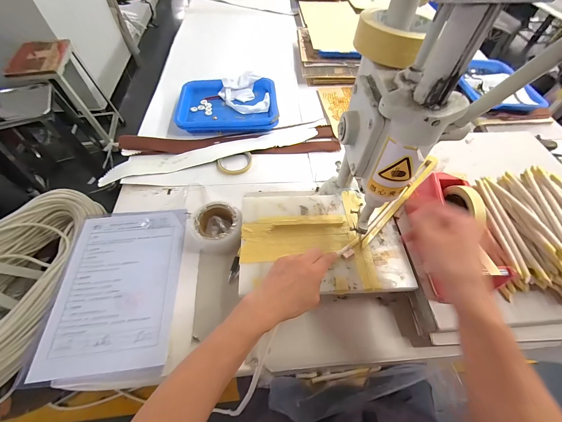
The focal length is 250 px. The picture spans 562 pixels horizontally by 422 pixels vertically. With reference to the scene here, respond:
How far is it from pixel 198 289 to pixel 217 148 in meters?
0.368

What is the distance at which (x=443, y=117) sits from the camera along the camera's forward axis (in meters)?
0.236

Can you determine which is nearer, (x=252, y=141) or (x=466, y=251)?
(x=466, y=251)

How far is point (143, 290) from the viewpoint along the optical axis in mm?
459

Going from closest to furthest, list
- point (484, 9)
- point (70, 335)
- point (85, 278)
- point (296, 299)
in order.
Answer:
point (484, 9), point (296, 299), point (70, 335), point (85, 278)

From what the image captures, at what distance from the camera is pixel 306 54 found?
860mm

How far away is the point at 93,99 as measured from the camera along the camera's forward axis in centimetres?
154.8

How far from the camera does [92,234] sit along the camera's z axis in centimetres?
52.1

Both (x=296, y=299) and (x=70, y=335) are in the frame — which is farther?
(x=70, y=335)

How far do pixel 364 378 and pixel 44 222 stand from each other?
97.4 cm

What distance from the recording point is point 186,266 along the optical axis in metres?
0.491

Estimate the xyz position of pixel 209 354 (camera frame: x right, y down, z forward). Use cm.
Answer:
(-9.0, 18.0, 31.5)

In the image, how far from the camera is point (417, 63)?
25.8 cm

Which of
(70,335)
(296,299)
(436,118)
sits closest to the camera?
(436,118)

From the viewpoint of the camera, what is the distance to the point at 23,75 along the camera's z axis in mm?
1151

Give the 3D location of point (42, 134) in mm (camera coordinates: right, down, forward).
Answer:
(-1492, -477, 1570)

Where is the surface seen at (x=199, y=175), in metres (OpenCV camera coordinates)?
(-0.201, -0.088, 0.618)

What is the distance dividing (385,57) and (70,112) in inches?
61.64

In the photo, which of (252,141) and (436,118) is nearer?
(436,118)

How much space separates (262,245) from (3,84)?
1.853 metres

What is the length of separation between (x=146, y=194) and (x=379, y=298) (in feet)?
1.784

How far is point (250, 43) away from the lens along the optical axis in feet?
3.260

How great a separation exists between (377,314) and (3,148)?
1.544 m
